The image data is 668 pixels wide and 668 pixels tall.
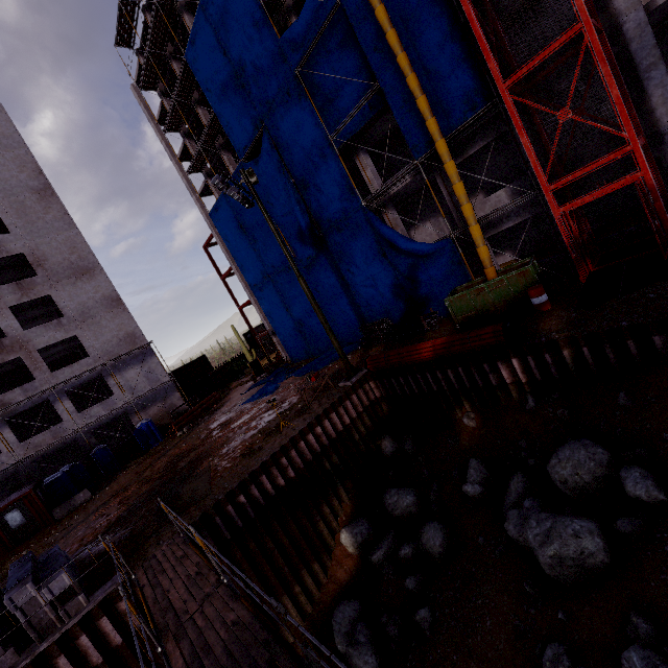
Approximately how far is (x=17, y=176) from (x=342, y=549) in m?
39.4

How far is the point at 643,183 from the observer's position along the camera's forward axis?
35.4ft

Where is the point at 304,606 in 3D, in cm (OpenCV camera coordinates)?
(-110, 1009, 1235)

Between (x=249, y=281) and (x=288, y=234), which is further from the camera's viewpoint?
(x=249, y=281)

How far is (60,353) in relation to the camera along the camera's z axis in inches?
1377

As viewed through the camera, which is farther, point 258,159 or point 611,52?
point 258,159

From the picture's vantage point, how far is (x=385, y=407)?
54.3ft

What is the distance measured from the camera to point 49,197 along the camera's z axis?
99.8ft

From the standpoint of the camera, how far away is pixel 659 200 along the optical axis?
1069 centimetres

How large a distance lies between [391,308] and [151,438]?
23794mm

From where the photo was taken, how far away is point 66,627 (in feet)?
28.8

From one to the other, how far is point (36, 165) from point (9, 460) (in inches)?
1006

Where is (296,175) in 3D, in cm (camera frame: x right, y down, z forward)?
(-241, -1029, 2173)

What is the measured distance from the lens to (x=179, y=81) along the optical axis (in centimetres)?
2550

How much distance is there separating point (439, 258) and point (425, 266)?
0.98 meters

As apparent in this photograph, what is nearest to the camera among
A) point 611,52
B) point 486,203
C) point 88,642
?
point 88,642

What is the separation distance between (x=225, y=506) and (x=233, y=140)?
24.0m

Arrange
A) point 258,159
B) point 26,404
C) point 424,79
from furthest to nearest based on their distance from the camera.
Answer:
point 26,404, point 258,159, point 424,79

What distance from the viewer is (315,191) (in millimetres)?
21281

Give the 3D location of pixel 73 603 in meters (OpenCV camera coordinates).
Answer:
(-7.11, 7.37, 9.12)

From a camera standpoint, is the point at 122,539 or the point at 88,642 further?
the point at 122,539

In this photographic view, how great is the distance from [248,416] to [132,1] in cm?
3388

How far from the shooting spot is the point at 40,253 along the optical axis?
29.1 m
